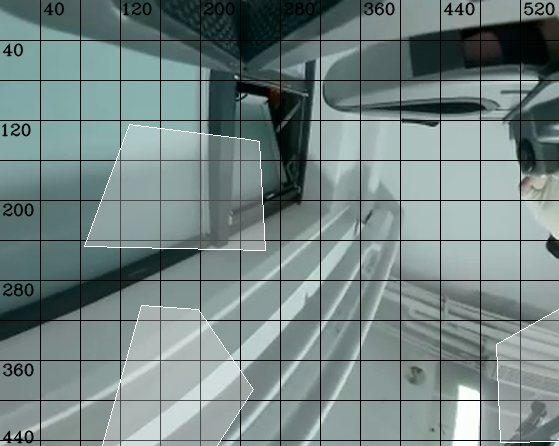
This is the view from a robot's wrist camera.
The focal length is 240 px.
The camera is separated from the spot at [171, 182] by 0.94 m.
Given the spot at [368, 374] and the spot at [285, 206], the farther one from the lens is the spot at [368, 374].
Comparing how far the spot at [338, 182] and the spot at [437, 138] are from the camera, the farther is the spot at [437, 138].
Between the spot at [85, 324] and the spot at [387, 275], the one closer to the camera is the spot at [85, 324].
